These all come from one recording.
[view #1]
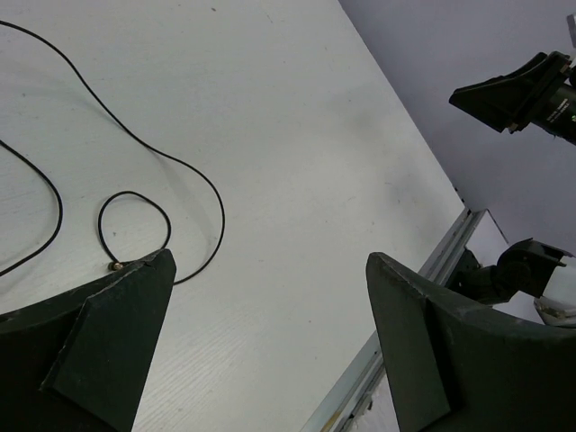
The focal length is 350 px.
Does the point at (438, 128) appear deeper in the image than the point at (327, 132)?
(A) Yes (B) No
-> A
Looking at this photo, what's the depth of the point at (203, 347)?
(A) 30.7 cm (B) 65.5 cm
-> A
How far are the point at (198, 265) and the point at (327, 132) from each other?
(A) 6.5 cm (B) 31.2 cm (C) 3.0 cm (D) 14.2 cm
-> B
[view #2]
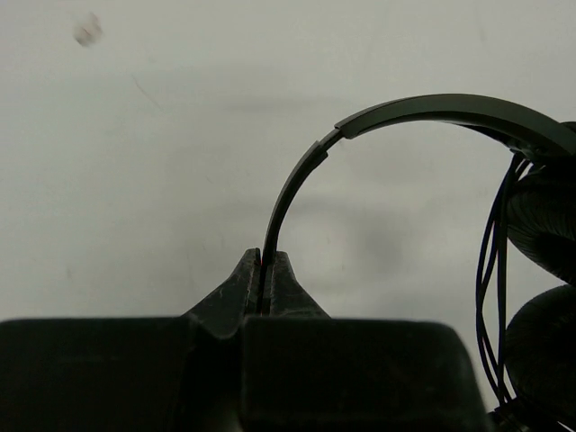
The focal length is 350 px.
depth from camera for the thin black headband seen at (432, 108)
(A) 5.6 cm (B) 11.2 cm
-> B
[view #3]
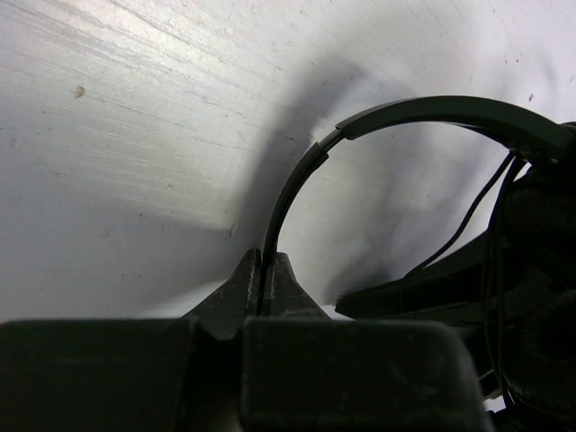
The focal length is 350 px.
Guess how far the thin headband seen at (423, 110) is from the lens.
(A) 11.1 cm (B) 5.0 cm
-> A
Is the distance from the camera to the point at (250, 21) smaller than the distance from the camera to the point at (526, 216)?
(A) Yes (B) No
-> A
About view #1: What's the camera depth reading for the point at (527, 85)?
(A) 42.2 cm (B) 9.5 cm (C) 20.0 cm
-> A
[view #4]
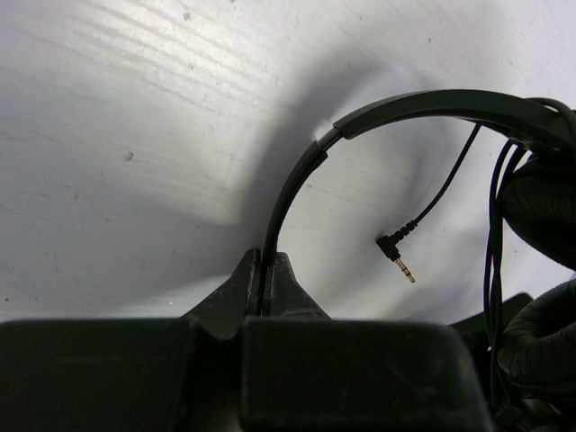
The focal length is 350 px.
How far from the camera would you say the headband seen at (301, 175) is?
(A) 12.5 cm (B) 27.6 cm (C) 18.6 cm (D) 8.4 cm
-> A
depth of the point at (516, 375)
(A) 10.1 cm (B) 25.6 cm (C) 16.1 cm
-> C
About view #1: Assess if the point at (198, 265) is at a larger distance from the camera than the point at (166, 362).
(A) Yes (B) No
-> A
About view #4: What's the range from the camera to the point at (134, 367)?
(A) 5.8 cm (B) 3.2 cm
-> B
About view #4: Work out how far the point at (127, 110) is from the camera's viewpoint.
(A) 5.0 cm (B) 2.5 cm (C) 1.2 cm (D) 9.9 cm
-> D
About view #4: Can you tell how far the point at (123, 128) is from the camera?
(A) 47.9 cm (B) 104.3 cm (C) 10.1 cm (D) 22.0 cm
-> C
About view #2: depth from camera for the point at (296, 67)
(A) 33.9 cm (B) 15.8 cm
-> A
